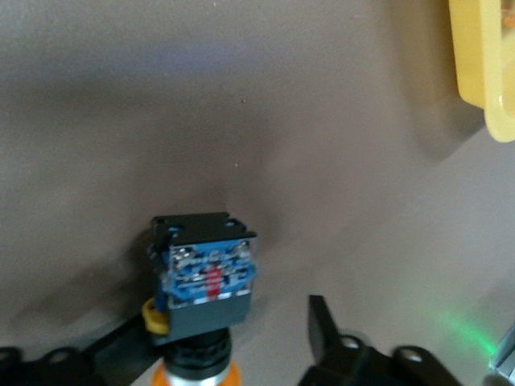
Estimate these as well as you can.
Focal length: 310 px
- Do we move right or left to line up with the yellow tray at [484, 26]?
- right
